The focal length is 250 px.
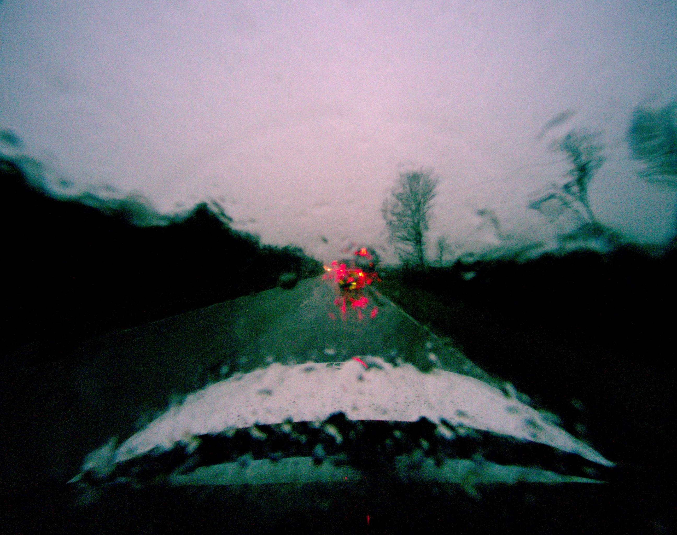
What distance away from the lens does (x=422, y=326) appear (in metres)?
6.61

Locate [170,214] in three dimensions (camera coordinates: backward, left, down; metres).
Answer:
(-18.30, 12.49, -3.64)

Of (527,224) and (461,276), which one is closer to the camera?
(527,224)

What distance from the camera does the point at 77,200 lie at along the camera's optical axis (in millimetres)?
10391

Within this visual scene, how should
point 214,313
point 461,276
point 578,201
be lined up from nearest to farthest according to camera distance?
point 214,313, point 461,276, point 578,201

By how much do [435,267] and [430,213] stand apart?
1899 cm

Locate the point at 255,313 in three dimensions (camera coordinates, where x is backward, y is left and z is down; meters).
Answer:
(-8.75, 3.04, 1.61)

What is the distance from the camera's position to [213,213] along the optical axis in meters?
23.4

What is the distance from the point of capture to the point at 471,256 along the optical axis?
15418 mm

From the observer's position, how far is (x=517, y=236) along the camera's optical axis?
11.4 m

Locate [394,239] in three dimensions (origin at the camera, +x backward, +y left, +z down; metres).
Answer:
(-38.58, -7.79, -4.00)

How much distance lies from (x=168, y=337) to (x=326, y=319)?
3.87 metres

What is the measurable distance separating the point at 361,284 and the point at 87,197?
13879mm

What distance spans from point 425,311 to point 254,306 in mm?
6900

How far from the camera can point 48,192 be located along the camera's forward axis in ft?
30.7

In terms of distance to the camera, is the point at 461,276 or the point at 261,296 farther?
the point at 461,276

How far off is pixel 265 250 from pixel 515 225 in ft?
110

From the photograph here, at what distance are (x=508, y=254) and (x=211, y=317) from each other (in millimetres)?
12254

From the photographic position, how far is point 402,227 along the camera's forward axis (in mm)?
34656

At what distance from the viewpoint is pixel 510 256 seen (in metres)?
11.3

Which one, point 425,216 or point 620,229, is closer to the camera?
point 620,229

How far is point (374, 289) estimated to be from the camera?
58.8 feet

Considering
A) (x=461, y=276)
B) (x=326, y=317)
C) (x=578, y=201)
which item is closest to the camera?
(x=326, y=317)
